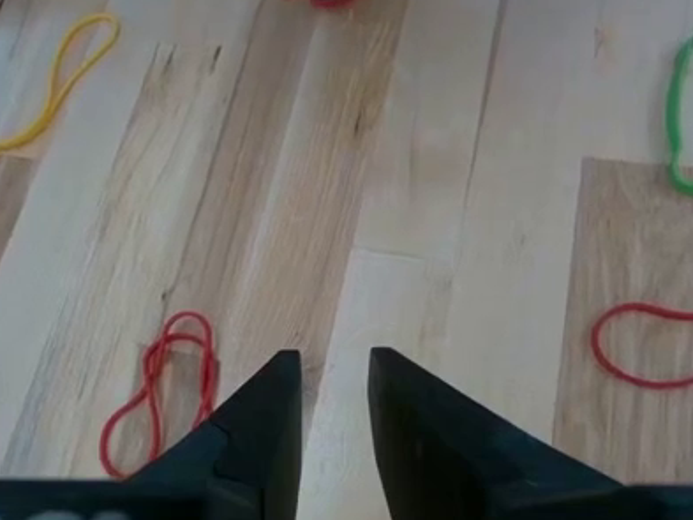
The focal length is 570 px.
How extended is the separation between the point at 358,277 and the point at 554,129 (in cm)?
10.7

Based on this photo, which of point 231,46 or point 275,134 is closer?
point 275,134

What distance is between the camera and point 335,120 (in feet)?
0.905

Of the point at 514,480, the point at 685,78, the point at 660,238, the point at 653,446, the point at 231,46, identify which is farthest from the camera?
the point at 231,46

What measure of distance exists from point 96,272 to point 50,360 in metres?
0.046

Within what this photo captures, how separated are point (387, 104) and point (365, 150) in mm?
26

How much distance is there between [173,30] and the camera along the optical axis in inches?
12.30

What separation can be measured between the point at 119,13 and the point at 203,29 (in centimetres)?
5.8

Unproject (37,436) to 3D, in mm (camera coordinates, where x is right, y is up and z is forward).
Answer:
(-137, -78, 238)

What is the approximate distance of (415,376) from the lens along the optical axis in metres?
0.094

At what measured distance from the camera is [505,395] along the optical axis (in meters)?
0.221

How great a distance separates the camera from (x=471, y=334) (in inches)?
9.09

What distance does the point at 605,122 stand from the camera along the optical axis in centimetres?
25.7

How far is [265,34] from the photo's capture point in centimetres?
30.2

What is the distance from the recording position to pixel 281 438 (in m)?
0.070

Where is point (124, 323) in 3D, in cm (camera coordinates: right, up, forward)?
(-10.2, -2.9, 25.2)

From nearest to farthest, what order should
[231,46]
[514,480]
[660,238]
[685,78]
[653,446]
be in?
[514,480] → [653,446] → [660,238] → [685,78] → [231,46]

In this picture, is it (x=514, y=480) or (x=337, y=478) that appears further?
(x=337, y=478)

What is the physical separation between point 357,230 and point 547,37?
0.419ft

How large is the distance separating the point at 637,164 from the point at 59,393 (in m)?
0.268

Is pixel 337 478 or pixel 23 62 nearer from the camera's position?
pixel 337 478

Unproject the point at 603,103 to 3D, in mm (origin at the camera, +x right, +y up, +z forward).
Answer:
(110, 68, 260)

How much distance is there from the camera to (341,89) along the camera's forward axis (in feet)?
0.927
